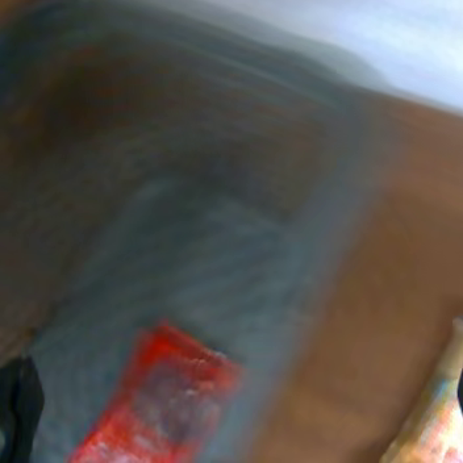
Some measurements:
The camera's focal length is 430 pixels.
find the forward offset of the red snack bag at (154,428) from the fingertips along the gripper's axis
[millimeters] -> 239 millimeters.
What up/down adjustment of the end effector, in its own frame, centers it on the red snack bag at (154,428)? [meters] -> 0.316 meters down.
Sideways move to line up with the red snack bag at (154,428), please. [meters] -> 0.104 meters left.
